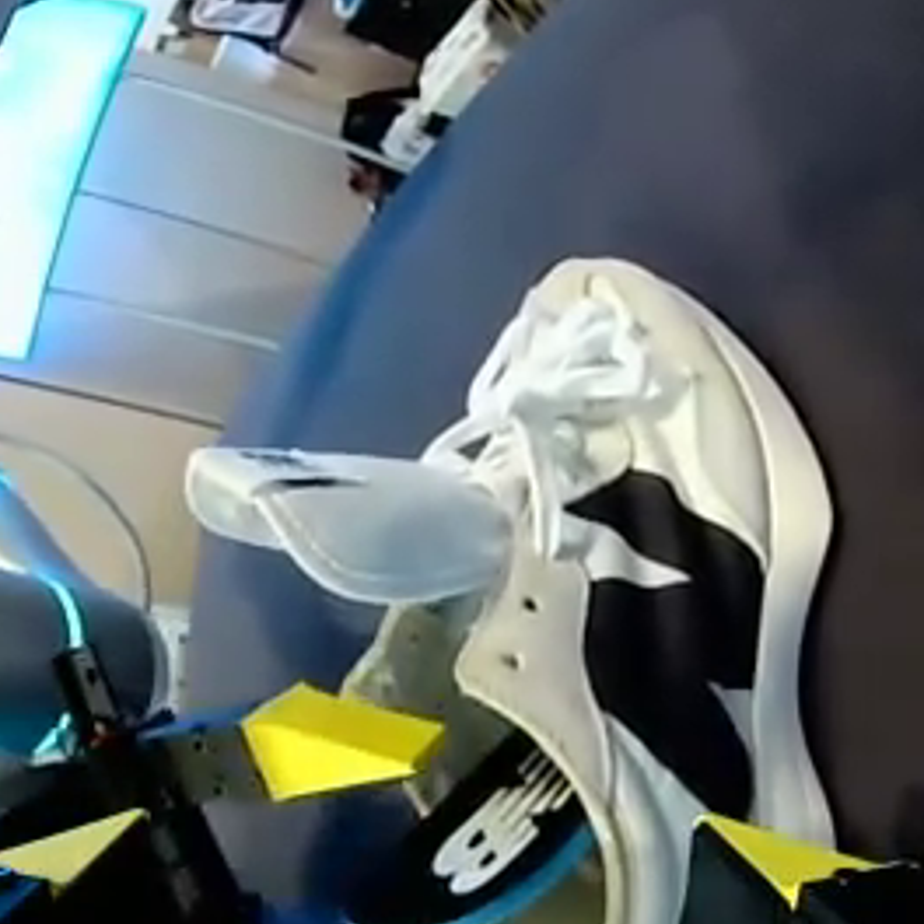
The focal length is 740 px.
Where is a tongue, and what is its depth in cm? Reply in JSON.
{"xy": [344, 516], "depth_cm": 14.8}
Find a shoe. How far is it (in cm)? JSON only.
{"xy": [659, 572], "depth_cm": 17.6}
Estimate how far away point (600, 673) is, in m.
0.158
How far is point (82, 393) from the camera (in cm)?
204.5
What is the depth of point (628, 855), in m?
0.146
